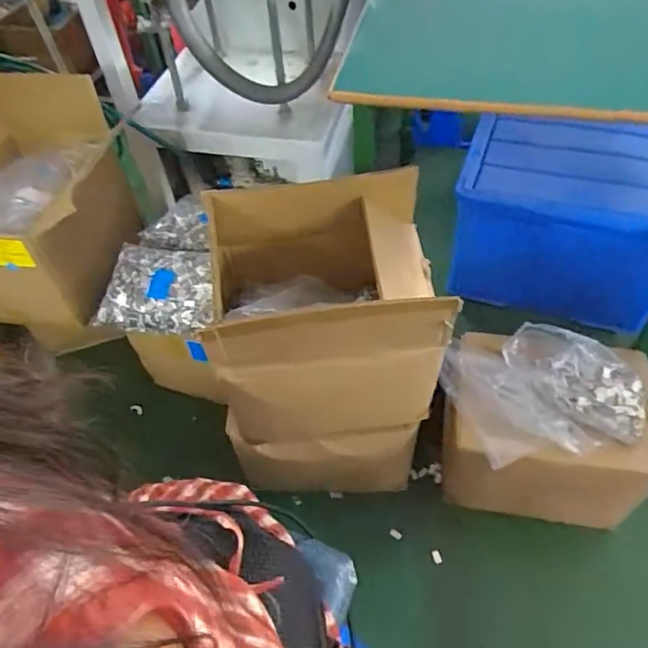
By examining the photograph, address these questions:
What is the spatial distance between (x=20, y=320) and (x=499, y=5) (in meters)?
1.168

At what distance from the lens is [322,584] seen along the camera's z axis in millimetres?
564

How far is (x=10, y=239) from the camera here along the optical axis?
92.1cm

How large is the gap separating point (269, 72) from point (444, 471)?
3.639 ft

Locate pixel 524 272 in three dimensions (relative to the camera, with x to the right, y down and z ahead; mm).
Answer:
(409, -105, 1103)

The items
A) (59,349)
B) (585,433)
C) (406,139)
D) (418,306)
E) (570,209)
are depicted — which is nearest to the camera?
(418,306)

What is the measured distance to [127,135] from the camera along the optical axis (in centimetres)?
118.3

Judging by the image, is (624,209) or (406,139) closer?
(624,209)

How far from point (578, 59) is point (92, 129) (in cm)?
117.3

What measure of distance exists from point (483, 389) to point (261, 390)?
40.4cm

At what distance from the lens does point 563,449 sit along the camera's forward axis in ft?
2.889

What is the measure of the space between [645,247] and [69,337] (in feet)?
3.656

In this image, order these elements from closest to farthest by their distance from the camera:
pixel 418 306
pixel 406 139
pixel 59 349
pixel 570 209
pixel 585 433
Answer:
pixel 418 306 → pixel 585 433 → pixel 570 209 → pixel 59 349 → pixel 406 139

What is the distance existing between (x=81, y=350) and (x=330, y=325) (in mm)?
714

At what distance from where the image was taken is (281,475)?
3.416ft

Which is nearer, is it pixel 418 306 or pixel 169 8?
pixel 418 306

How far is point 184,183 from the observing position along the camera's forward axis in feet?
4.596

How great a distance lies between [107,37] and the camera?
1.105m

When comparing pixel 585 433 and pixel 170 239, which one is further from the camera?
pixel 170 239

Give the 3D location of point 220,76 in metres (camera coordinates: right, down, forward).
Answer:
(-0.197, -0.473, 1.034)

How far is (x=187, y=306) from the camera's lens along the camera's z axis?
981 mm

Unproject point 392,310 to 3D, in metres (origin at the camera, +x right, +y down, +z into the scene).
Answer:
(0.084, -0.017, 0.669)

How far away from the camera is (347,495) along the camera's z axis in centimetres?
111.2
